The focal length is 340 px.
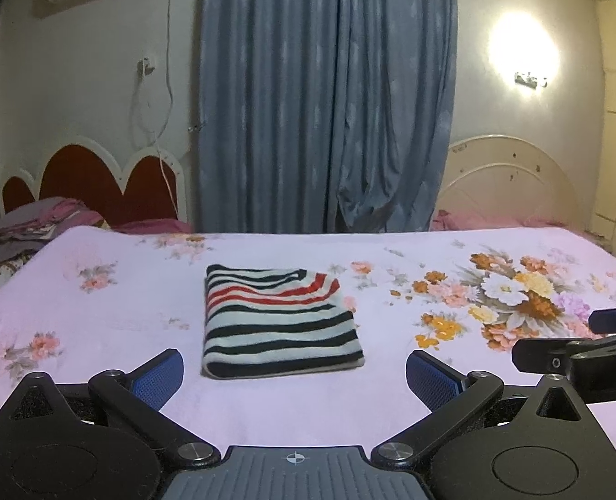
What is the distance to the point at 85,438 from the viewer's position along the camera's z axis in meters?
0.058

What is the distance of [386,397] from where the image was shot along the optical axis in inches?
15.45

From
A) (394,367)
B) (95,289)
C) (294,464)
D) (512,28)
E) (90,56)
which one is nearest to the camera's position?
(294,464)

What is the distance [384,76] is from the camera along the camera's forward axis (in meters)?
1.708

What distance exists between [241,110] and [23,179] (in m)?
1.536

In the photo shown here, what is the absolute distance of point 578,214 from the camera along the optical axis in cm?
222.8

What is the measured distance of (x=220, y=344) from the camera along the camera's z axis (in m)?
0.433

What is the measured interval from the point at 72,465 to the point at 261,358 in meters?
0.385

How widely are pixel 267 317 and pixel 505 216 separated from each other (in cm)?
225.2

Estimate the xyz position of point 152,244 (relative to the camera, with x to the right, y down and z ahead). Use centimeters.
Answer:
(-39.7, -1.7, 81.0)

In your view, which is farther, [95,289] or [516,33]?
[516,33]

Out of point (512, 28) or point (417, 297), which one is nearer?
point (417, 297)

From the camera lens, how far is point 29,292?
0.527 m

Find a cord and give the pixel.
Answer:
(167, 69)

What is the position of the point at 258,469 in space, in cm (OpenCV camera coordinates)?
(-1.0, 4.5, 6.0)

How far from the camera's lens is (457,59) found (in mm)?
1816

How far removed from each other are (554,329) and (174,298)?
28.91 inches

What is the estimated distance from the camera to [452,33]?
5.318 feet
